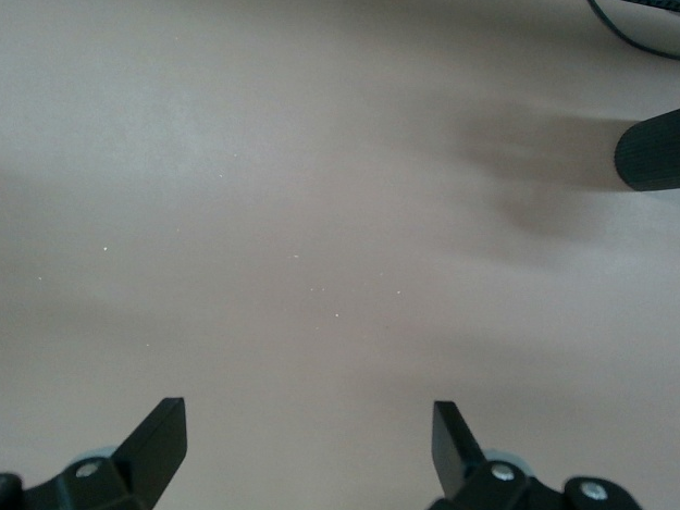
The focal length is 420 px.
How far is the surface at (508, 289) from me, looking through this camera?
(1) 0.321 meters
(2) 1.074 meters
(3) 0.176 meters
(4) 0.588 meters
(4) 0.588 meters
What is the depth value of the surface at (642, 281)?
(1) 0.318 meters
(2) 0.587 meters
(2) 0.587 meters
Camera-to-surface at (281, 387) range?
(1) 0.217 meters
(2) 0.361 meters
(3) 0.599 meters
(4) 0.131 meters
(3) 0.599 meters
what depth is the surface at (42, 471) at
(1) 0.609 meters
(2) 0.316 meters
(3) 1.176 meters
(1) 0.609 meters
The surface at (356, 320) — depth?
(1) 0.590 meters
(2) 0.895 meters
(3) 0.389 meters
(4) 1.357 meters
(1) 0.590 meters
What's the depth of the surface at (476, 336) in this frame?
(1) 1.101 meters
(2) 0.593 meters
(2) 0.593 meters
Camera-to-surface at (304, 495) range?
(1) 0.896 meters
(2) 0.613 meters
(2) 0.613 meters
